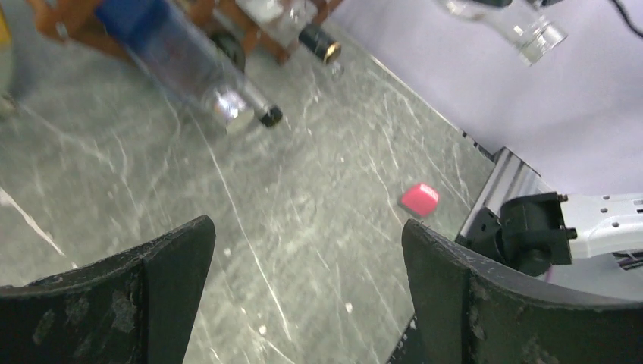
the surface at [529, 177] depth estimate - 64.6 cm.
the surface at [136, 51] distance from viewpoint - 29.6 cm.
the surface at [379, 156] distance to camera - 53.7 cm.
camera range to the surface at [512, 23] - 24.5 cm.
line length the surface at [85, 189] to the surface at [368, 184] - 36.3 cm.
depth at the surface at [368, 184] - 50.0 cm.
